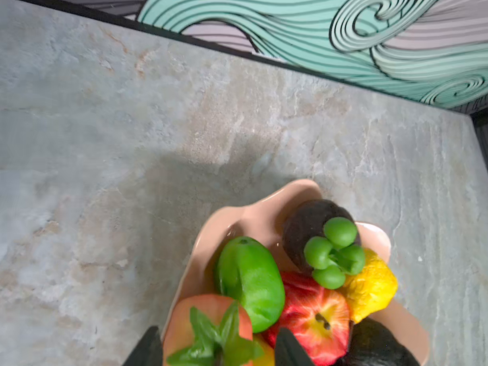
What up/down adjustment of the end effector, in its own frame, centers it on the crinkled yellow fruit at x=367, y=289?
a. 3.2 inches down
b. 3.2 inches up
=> a.
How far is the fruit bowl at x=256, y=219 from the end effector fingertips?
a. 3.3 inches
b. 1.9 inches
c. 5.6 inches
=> c.
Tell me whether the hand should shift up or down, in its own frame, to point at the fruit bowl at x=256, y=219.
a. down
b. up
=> a.
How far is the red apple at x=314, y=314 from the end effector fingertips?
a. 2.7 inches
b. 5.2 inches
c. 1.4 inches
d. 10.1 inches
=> b.
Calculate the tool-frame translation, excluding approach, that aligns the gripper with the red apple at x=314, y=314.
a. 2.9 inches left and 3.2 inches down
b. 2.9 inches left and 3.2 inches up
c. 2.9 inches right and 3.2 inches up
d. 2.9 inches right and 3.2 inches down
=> d.
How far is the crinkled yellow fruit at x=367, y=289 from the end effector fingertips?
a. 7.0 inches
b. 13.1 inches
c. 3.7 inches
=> a.
